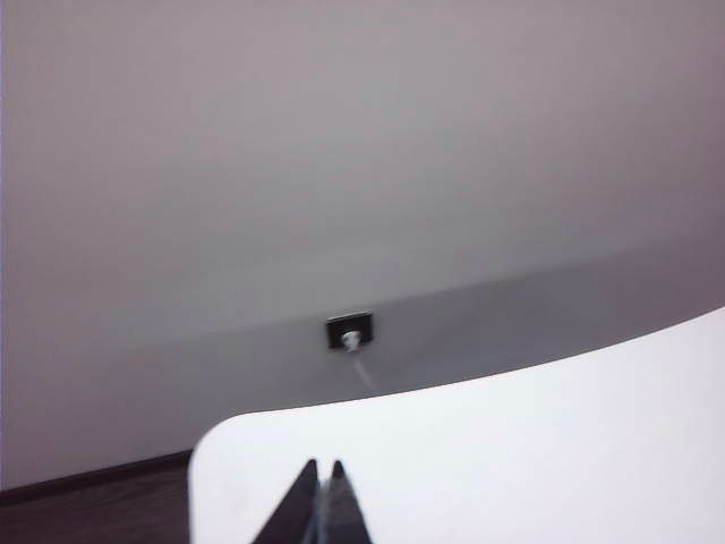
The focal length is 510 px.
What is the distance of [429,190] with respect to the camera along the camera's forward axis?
764 millimetres

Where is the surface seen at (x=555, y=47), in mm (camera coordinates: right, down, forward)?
(231, -285, 652)

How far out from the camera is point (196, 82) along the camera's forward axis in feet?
1.900

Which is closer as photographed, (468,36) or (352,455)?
(352,455)

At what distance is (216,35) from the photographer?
1.808ft

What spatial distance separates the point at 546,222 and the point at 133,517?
3.283 ft

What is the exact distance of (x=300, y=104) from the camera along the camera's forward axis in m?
0.624

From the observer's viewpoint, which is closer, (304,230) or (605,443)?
(605,443)

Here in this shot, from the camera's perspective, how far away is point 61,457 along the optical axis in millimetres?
1012

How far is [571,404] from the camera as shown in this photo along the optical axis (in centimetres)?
49.7

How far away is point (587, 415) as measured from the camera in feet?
1.605

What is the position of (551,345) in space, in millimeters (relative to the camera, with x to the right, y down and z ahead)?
(394, 158, 1135)

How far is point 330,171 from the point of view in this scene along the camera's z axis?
0.700 m

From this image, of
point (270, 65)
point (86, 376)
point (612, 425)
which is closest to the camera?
point (612, 425)

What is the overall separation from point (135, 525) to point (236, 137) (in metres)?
0.859

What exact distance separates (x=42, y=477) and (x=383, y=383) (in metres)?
0.720

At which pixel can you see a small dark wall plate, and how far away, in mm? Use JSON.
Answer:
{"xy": [349, 333], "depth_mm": 939}

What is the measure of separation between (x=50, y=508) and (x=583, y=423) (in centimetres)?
111.0
